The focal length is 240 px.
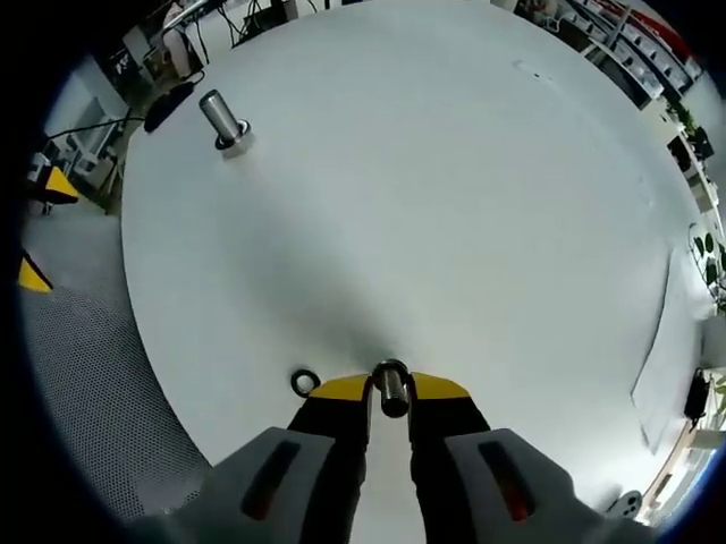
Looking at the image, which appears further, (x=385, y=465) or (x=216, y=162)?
(x=216, y=162)

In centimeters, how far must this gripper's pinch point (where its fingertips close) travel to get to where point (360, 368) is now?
2.4

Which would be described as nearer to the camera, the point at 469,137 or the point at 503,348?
the point at 503,348

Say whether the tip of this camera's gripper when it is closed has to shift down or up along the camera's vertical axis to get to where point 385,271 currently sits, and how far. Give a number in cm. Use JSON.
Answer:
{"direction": "up", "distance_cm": 5.4}

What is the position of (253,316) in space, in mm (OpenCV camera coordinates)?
(-83, 31, 139)

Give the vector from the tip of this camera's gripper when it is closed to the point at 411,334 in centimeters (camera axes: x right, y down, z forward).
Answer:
(0.7, -1.7, 0.9)

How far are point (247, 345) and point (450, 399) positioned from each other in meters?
0.13

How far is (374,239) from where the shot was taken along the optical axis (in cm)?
15.0

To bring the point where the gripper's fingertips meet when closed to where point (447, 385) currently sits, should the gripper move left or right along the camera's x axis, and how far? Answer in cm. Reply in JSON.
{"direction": "right", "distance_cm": 1.8}

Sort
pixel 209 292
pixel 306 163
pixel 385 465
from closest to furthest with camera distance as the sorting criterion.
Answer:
1. pixel 385 465
2. pixel 209 292
3. pixel 306 163

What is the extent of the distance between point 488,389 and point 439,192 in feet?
0.45

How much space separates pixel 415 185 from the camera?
159mm

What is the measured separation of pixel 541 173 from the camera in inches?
6.48

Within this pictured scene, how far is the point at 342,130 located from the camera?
6.81 inches

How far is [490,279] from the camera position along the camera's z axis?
0.14 m

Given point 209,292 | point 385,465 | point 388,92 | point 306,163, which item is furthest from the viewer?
point 388,92

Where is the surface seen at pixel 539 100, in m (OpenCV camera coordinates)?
(0.202, -0.215, 0.195)

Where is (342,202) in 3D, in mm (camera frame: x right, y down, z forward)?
(-26, -46, 157)

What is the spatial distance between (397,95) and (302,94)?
0.10 m

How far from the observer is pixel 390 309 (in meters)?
0.14

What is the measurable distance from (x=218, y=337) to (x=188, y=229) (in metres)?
0.10

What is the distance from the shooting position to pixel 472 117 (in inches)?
7.03

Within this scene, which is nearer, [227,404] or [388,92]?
[227,404]

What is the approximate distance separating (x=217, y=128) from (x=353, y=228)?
150 mm

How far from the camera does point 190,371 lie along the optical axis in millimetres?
129

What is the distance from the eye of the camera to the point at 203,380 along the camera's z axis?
127 millimetres

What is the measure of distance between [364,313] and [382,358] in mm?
29
